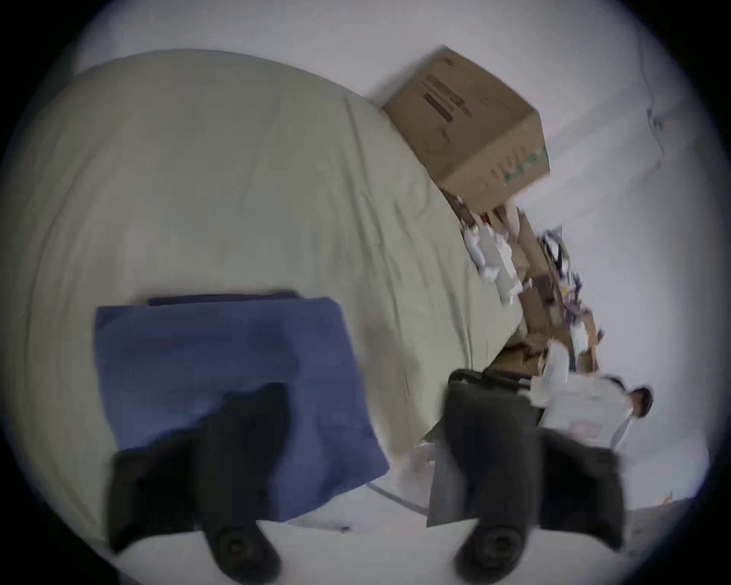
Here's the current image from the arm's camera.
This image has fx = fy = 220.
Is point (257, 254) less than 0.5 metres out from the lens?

Yes.

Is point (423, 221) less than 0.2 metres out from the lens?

No.

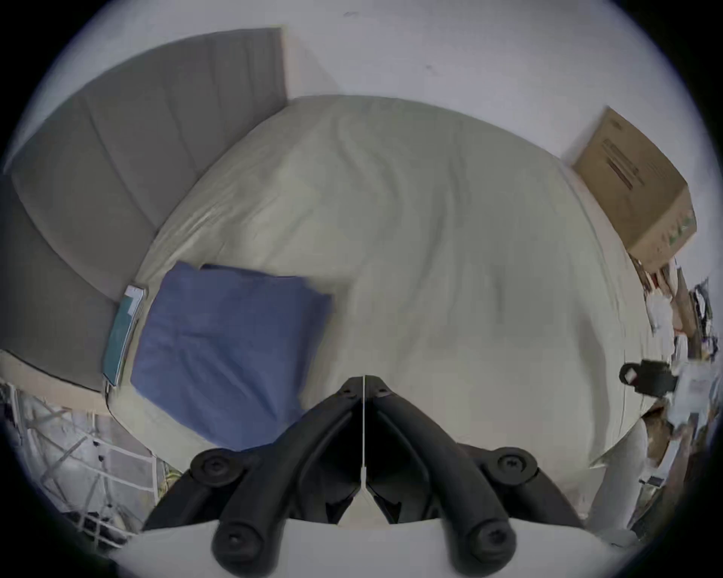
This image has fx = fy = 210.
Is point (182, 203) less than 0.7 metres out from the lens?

Yes.

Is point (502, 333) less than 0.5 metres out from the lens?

Yes.

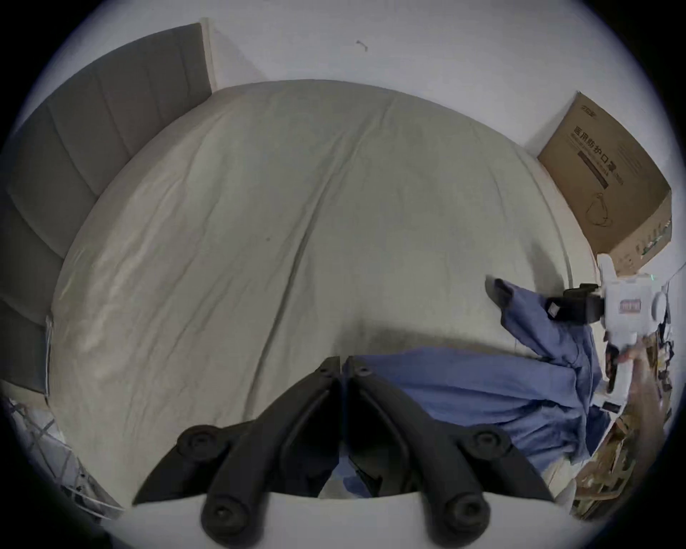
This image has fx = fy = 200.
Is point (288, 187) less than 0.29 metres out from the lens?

Yes.

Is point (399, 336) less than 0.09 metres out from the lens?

No.

